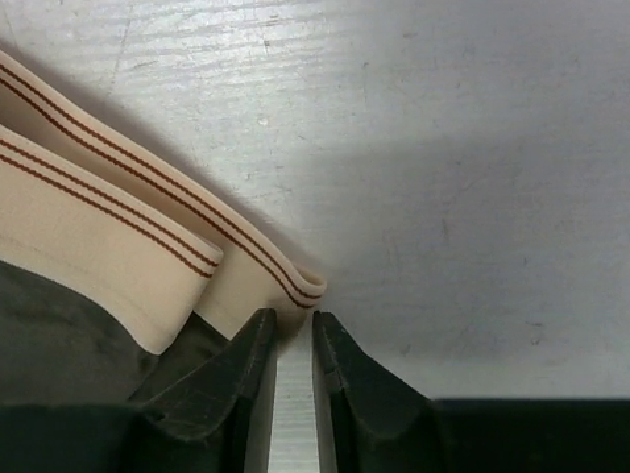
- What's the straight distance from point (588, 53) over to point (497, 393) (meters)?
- Around 0.096 m.
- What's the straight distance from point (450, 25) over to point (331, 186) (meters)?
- Around 0.048 m.
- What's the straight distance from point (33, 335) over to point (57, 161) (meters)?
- Around 0.065 m.
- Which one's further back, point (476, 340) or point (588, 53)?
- Point (476, 340).
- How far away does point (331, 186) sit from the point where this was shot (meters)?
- Around 0.141 m.
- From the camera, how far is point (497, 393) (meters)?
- Around 0.157 m.
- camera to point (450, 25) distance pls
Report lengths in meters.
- Around 0.124 m.
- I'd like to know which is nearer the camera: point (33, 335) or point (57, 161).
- Point (57, 161).
